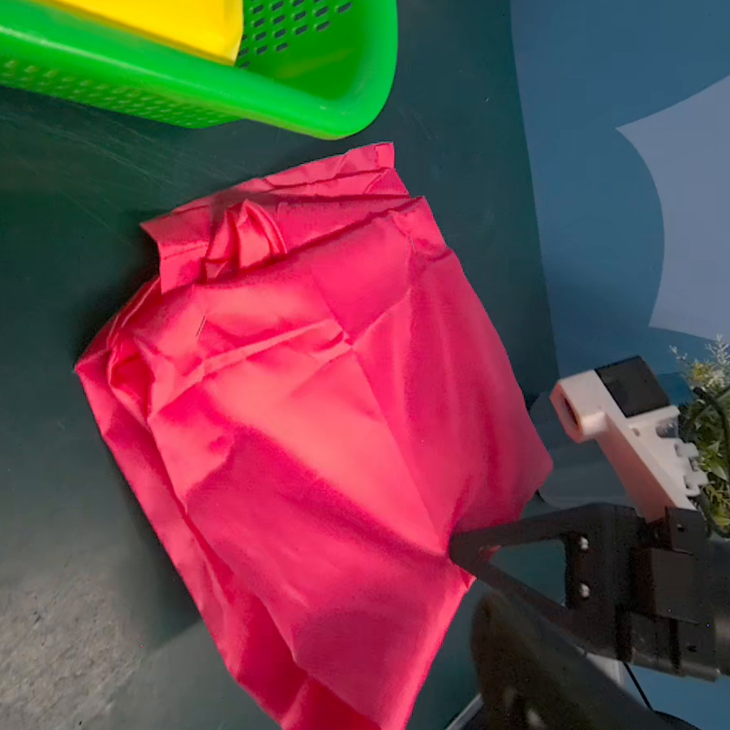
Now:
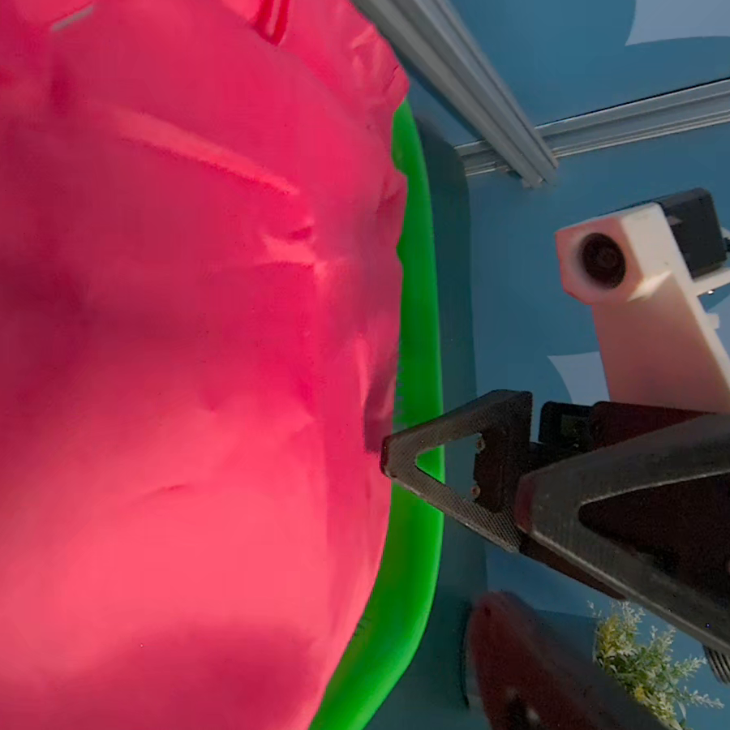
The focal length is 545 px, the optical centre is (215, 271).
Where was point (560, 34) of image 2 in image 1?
out of view
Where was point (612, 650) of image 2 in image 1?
[704, 385]
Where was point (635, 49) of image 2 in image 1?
out of view
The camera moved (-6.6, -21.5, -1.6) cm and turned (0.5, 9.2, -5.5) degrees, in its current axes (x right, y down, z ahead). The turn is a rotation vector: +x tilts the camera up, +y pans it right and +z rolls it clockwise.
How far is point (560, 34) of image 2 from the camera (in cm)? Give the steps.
In image 1: out of view, so can't triangulate
Estimated depth ≈ 48.4 cm
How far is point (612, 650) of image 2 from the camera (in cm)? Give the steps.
In image 1: (704, 385)
Lens distortion: small, but non-square pixels can throw off triangulation
Estimated depth ≈ 52.3 cm
